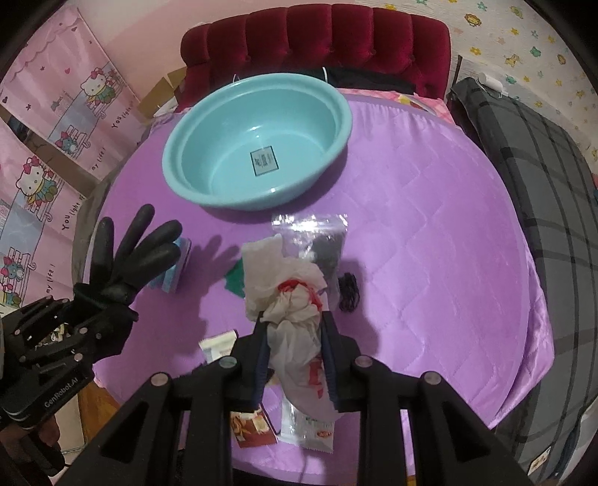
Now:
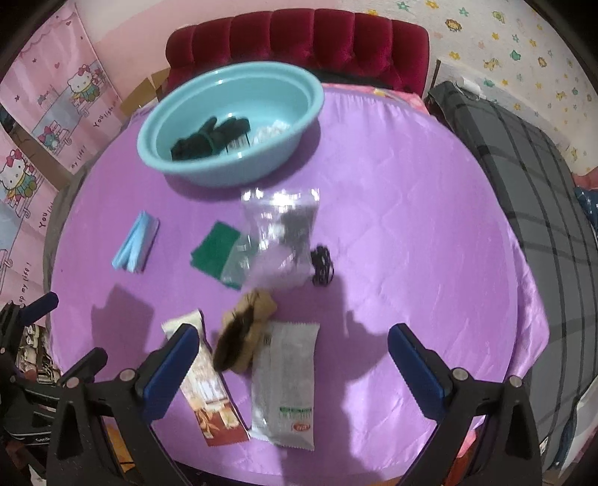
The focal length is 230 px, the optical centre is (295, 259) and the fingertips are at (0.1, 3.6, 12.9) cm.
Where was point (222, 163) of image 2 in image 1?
[255, 198]
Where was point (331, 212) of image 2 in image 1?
[358, 237]
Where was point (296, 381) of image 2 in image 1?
[320, 395]
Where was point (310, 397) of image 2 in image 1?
[332, 409]
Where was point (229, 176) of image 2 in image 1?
[261, 204]
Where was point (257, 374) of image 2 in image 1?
[287, 388]
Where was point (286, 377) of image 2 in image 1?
[312, 392]
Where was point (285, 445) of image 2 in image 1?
[308, 448]
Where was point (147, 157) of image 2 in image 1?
[175, 186]
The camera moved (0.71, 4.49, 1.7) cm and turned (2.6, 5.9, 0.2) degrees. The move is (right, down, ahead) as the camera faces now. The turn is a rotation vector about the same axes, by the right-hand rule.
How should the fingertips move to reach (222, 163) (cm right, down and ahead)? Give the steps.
In image 1: (255, 198)
Lens distortion: too large to triangulate
Depth by eye ≈ 20.7 cm
Right of the camera ≈ -7.2 cm
Down from the camera ≈ -9.5 cm
From the fingertips = (right, down, depth) - fingertips = (-7.2, -9.5, 20.7) - (0.1, 3.6, 12.9) = (-7.3, -13.1, 7.8) cm
Between the fingers? no
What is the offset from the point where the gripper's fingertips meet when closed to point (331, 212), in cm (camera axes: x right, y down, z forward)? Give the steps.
In image 1: (358, 237)
Lens distortion: small
With the camera's turn undone = (358, 237) rotated by (-2.6, -5.9, -0.2) degrees = (333, 248)
Shift in y = 248 - 212 = 36 px
Pixels from centre = 248 - 259 = -11 px
Depth = (focal length · move down - pixels from centre · move ahead) / shift = (230 · 4.49 - (-11) · 1.7) / 36 = (1032.7 - (-18.7)) / 36 = 1051.4 / 36 = 29.2 cm
Right of the camera ≈ 4.7 cm
Down from the camera ≈ -6.1 cm
From the fingertips = (right, down, depth) - fingertips = (4.7, -6.1, 29.2) - (0.1, 3.6, 12.9) = (4.6, -9.7, 16.3) cm
Between the fingers? no
